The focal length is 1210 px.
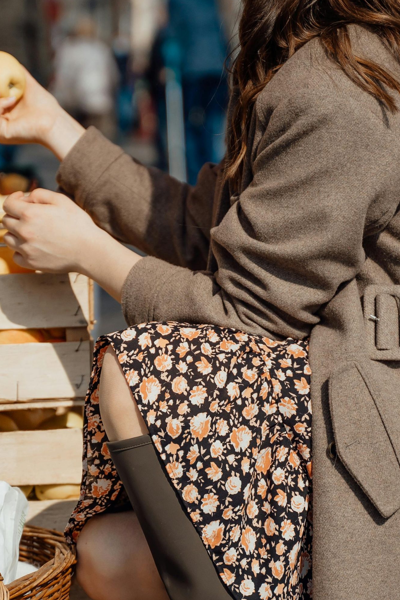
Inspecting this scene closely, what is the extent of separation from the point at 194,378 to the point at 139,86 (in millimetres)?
22081

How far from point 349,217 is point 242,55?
0.40m

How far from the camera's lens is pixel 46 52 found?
16.8 m

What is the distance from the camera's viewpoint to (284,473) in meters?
2.03

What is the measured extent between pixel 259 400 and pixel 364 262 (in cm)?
31

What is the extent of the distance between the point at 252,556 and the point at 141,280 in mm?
535

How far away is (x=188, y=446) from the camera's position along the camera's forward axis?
1.98 m

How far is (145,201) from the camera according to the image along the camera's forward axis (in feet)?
8.92

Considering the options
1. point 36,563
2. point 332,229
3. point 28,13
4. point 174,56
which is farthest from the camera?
point 28,13

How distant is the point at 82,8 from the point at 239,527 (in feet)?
146

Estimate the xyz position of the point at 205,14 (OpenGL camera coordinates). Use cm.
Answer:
(4, 227, -967)

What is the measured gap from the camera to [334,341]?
2.07 m

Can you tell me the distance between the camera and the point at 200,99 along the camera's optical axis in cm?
994

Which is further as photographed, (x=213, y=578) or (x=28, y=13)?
(x=28, y=13)

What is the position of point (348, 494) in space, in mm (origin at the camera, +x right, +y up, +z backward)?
(245, -321, -1992)

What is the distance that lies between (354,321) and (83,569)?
2.30ft

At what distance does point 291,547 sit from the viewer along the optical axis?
203 centimetres

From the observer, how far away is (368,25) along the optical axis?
212 centimetres

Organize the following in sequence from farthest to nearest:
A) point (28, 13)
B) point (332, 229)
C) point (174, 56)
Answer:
point (28, 13) > point (174, 56) > point (332, 229)

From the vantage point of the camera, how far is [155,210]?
8.91ft

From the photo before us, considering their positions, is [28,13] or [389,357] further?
[28,13]

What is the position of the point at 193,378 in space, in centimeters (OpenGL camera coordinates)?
(-1, -13, -200)

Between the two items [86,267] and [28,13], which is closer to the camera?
[86,267]
